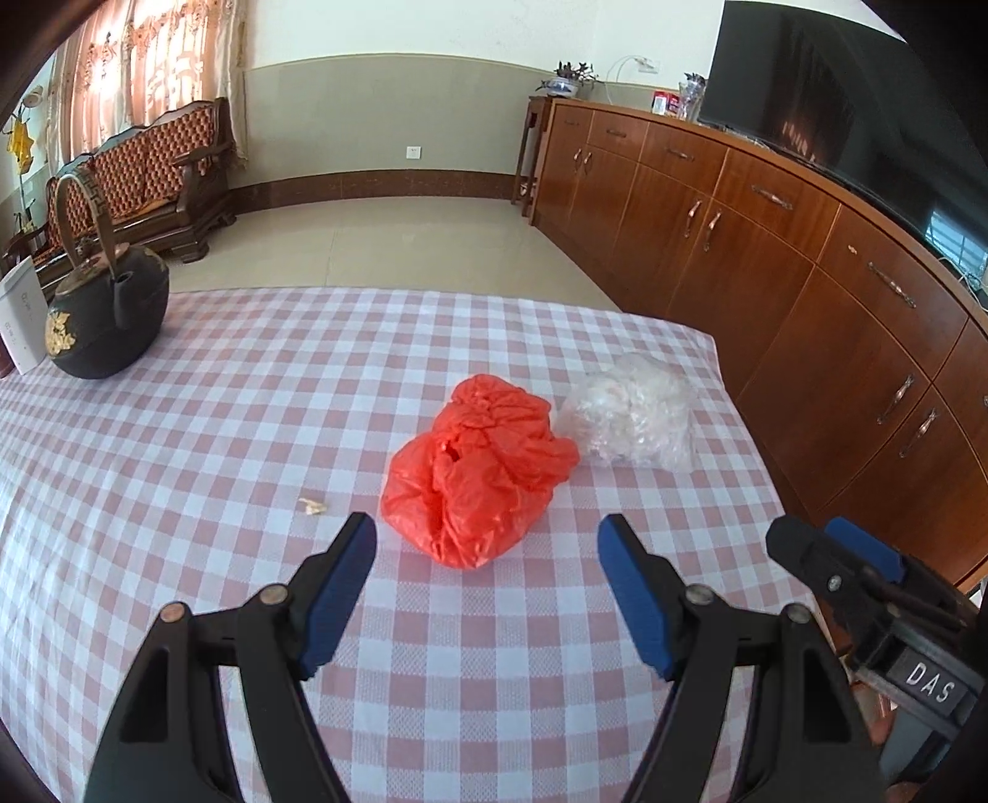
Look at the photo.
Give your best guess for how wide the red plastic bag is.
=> 0.061 meters
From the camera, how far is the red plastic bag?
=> 0.143 meters
